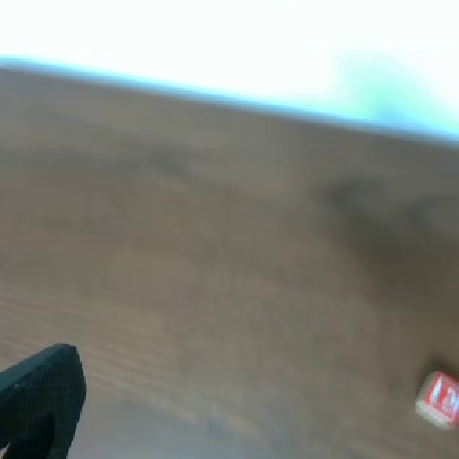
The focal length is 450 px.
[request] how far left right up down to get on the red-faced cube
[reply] Right by 133 mm; down by 234 mm
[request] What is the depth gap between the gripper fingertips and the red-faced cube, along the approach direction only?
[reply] 198 mm
